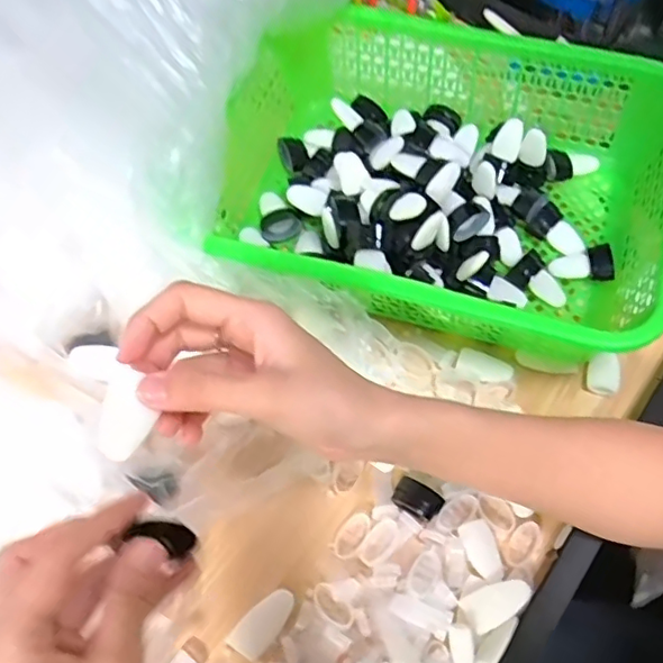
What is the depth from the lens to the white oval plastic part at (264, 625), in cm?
39.7
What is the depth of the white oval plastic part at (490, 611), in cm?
40.4
